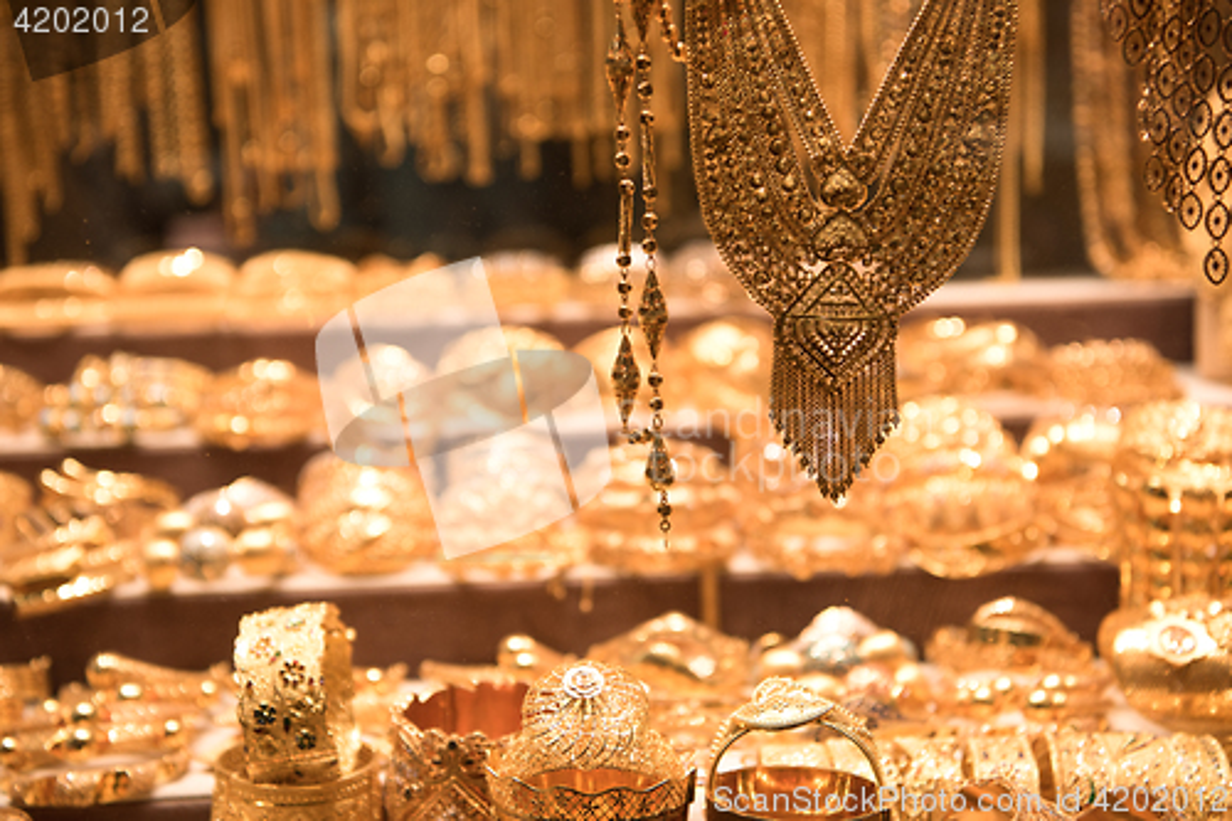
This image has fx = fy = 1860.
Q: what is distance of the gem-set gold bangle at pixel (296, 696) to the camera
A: 63.3 cm
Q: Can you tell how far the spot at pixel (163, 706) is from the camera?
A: 76.2 cm
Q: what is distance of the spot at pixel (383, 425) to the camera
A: 79.1 cm
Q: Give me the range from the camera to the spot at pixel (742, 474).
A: 83.1 cm
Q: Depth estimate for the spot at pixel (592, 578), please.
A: 81.1 cm
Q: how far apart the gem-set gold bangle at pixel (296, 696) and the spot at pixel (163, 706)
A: 15.1 cm
